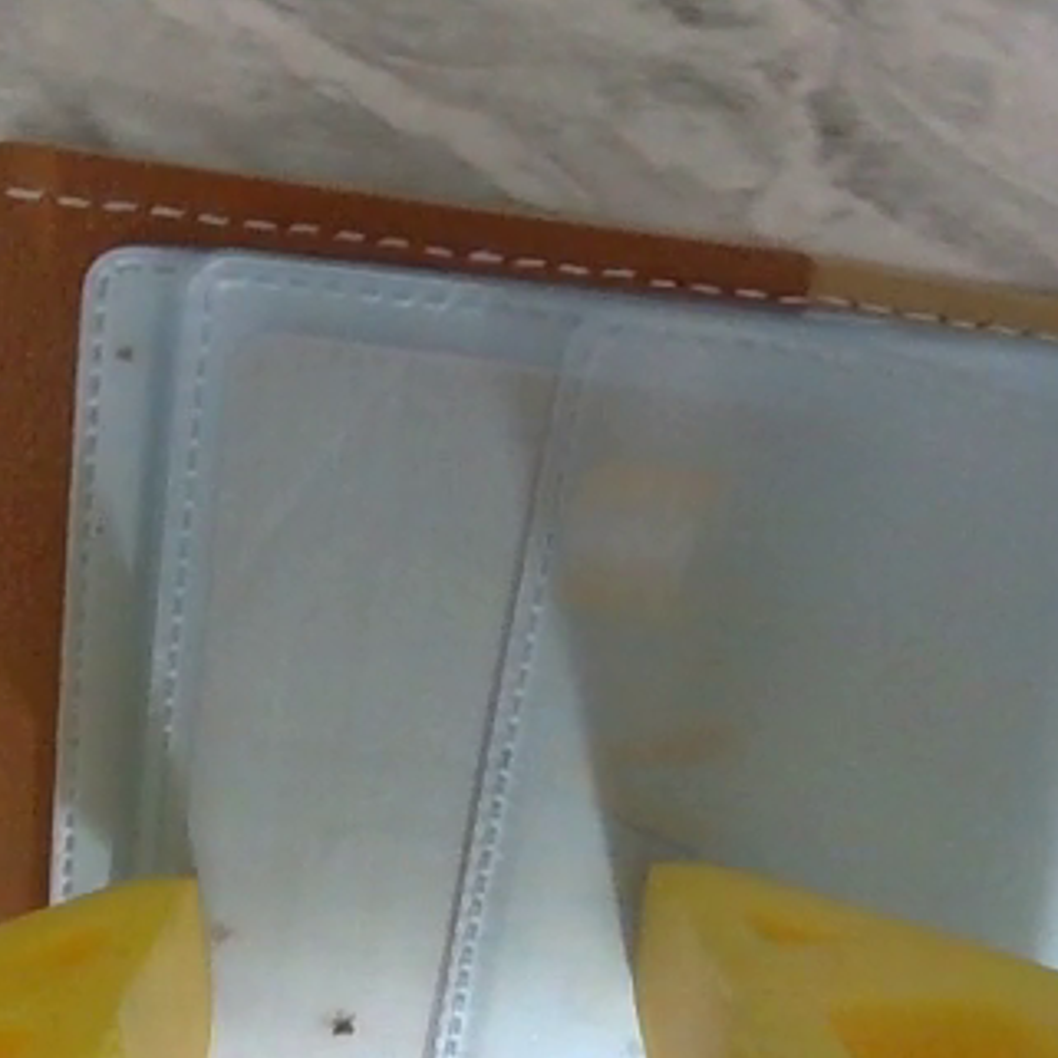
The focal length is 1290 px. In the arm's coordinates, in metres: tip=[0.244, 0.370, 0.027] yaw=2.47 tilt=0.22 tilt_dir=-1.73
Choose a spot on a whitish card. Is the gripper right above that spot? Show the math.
Whitish card: at (347, 957)
Spot straight below the gripper: (433, 895)
Error right in the image: about -0.006 m
Error up in the image: about -0.006 m
Image right, in the arm's axes = (cos(yaw), sin(yaw)) = (cos(2.47), sin(2.47)) = (-0.783, 0.622)
Image up, in the arm's axes = (-sin(yaw), cos(yaw)) = (-0.622, -0.783)
Move = error right * image right + error up * image up = -0.006 * (-0.783, 0.622) + (-0.006) * (-0.622, -0.783) = (0.008, 0.001) m
New position = tip + move = (0.244, 0.370) + (0.008, 0.001) = (0.252, 0.371) m
Length of the move = sqrt(0.008^2 + 0.001^2) = 0.008 m
Lined up (within 0.02 m)? 0.008 < 0.02, so yes
